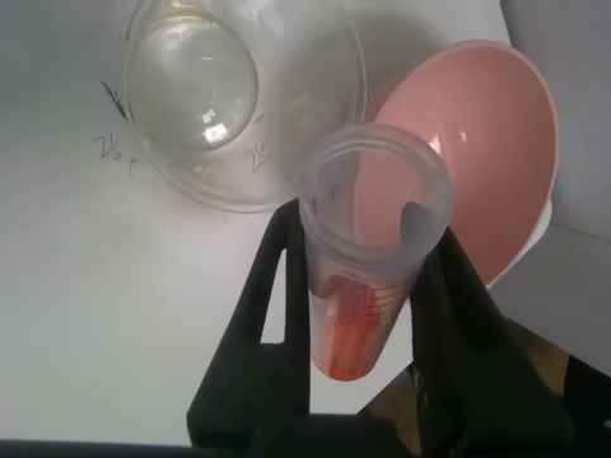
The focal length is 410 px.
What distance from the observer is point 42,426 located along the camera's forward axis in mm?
246

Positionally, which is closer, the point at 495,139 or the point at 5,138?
the point at 5,138

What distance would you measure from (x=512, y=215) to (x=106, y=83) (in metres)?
0.253

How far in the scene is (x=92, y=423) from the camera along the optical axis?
0.258 metres

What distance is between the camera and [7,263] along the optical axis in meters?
0.212

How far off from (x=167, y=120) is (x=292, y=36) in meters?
0.085

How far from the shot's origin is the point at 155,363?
0.864ft

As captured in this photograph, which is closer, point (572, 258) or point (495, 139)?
point (495, 139)

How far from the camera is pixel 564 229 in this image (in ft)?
1.312

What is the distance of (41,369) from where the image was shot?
0.772 feet

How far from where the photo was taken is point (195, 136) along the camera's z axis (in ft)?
0.752

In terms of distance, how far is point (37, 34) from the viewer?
190 millimetres

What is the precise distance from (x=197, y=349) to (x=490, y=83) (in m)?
0.246

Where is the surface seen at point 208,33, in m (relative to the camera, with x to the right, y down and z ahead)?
(-0.050, -0.101, 0.216)

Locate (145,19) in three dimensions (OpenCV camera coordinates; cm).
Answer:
(-7.8, -10.2, 20.4)

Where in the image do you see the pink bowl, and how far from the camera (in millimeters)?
[476,160], 282 millimeters

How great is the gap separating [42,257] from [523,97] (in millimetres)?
284

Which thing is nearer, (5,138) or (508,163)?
(5,138)
